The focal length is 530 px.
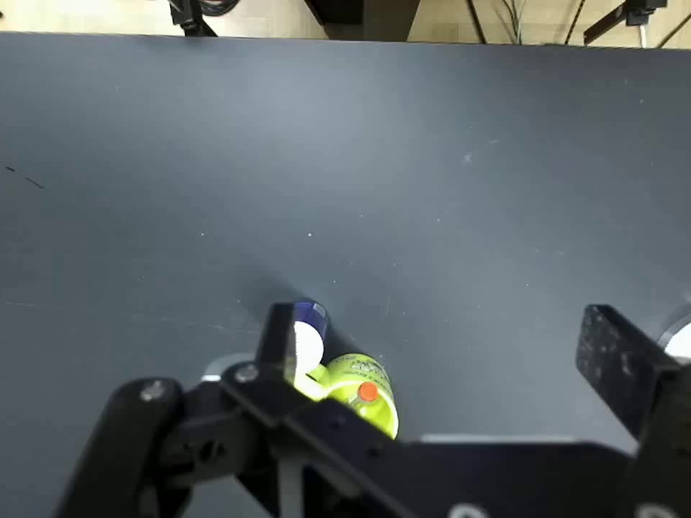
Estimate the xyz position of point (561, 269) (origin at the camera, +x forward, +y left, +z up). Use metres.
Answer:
(0.591, -0.241, -0.012)

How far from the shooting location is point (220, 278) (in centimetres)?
59.6

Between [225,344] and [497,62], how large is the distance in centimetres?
43.1

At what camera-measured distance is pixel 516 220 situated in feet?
1.920

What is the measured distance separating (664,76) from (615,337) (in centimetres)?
54.7

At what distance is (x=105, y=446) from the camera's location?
0.092 meters

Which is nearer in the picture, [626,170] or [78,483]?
[78,483]

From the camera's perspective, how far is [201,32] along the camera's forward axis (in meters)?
0.570

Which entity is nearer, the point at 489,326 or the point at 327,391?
the point at 327,391

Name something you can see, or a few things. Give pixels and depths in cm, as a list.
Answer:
- black tabletop [384,194]: 58.3 cm
- lime-yellow mug [360,365]: 55.9 cm

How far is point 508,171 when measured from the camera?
579mm

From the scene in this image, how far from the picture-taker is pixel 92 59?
57.0cm

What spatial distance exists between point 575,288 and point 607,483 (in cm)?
55.1

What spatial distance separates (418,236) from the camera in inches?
23.15

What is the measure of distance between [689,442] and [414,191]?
0.506 m

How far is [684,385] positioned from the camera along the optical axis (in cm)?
11.2

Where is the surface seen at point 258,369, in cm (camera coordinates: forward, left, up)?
(11.8, 1.9, -2.5)
